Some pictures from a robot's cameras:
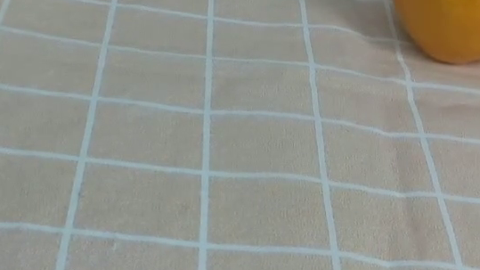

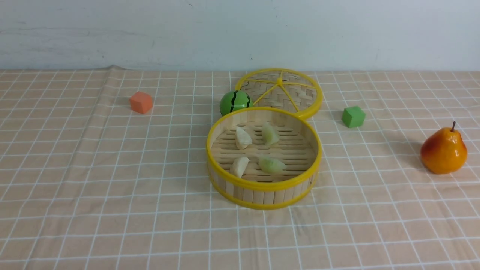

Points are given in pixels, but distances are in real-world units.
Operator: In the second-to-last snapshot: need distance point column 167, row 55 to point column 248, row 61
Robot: Approximately 3.8 cm.
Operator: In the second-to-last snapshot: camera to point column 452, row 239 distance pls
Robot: Approximately 31.1 cm.
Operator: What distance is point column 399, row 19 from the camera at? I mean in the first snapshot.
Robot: Approximately 42.0 cm.
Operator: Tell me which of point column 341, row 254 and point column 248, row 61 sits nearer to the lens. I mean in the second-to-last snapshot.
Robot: Point column 341, row 254.
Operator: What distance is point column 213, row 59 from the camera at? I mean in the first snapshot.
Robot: Approximately 38.4 cm.
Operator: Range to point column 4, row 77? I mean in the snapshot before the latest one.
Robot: Approximately 34.8 cm.
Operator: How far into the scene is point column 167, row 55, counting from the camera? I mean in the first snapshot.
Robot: Approximately 38.1 cm.
